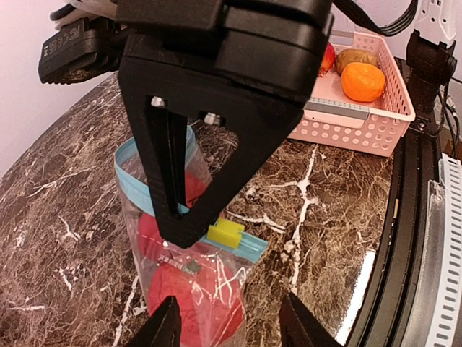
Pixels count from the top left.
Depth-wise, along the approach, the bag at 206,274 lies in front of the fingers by 2.4 cm.
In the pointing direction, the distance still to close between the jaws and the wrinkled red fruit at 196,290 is 1.9 cm.
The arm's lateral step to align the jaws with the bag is 1.2 cm to the left.
